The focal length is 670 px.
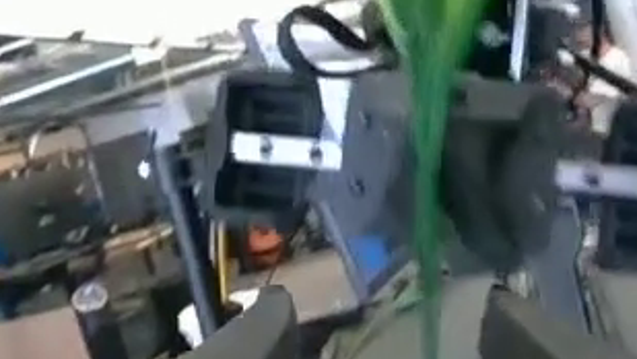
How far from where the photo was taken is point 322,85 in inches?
10.09

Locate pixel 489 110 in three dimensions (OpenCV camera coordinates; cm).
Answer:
(5.5, -2.2, 21.4)

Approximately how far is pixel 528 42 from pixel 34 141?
519.2cm

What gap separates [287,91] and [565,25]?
0.118 metres

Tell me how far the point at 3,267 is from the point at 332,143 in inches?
174.33

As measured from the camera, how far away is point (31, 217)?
4.216m

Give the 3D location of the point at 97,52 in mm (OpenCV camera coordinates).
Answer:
(-1582, -906, 4846)

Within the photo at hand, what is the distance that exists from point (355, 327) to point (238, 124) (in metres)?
0.928

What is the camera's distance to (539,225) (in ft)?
0.723

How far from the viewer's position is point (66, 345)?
145.79 inches

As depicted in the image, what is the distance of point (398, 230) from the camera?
223 millimetres

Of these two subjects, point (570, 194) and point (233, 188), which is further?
point (233, 188)

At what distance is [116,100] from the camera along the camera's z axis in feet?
16.155

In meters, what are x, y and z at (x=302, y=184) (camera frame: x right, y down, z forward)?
(-0.006, 0.002, 0.263)

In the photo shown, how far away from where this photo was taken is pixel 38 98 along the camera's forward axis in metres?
4.930

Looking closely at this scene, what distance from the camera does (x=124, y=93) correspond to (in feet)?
16.123

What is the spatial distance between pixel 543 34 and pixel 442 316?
89.5 cm

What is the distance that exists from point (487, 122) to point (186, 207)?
89.9 centimetres

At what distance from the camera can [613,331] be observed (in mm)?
1043
